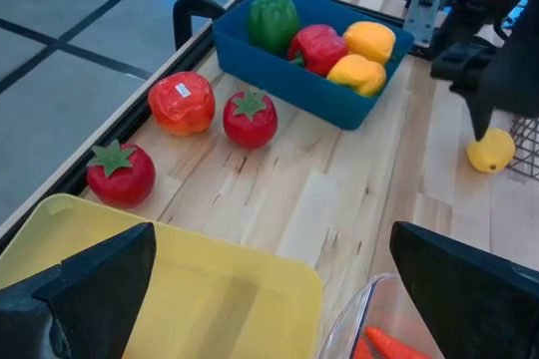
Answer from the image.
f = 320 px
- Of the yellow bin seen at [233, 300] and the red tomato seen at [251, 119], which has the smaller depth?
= yellow bin
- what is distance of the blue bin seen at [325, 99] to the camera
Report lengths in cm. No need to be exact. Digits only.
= 43
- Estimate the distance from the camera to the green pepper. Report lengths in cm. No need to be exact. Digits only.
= 47
